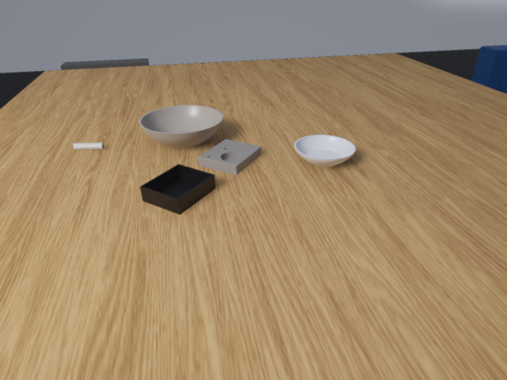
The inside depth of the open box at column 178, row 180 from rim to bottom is 0.7 inches.
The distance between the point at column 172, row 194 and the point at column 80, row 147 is 8.5 inches.
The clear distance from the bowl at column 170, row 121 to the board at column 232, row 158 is 0.8 inches.
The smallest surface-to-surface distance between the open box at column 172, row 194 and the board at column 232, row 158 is 1.6 inches.
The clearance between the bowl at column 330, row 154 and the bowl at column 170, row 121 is 4.8 inches.
